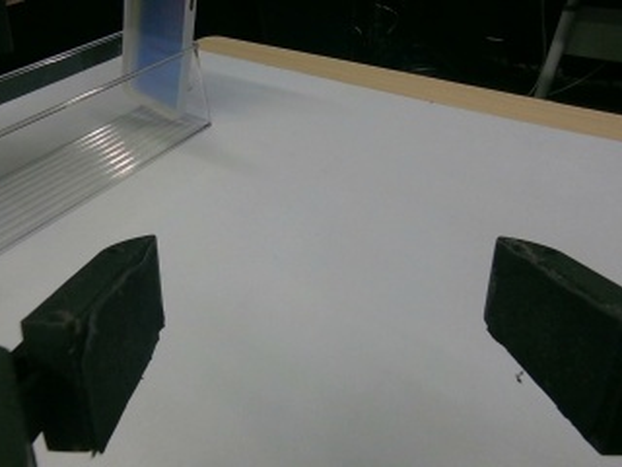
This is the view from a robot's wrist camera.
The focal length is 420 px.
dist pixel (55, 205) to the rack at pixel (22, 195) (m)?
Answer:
0.037 m
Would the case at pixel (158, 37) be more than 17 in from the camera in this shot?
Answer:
No
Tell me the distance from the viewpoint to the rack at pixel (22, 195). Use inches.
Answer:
12.5 in
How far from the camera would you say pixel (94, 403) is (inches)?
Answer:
2.5 in
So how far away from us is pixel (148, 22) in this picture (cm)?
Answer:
35.4 cm
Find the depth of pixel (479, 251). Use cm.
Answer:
25.7 cm
